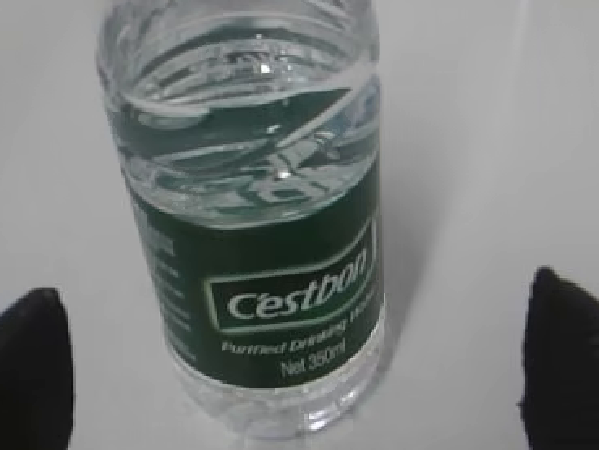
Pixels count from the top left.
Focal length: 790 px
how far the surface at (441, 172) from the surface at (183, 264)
~144 millimeters

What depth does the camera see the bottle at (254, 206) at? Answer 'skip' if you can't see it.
~163 millimeters

